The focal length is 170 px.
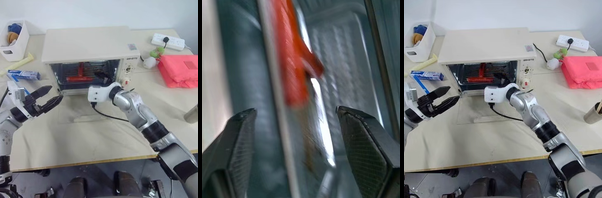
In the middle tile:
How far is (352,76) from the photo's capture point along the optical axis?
1.041ft

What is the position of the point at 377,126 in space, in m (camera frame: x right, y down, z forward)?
(0.032, 0.012, 0.076)

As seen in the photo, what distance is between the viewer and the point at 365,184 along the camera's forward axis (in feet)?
0.241

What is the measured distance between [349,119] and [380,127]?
0.014 meters

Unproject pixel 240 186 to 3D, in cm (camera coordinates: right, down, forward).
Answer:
(-2.4, 3.5, 6.6)

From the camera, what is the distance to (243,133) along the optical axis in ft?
0.244

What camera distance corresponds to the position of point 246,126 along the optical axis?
0.079m

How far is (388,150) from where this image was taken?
0.215 feet

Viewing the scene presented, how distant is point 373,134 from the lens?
0.072 meters

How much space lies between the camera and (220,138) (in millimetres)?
68

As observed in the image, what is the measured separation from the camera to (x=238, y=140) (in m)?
0.068

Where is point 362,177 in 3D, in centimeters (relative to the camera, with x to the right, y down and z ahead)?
(2.6, 3.3, 7.5)

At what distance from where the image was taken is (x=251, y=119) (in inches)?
3.48

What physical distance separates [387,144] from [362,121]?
14mm

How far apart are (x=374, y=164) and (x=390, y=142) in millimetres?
11
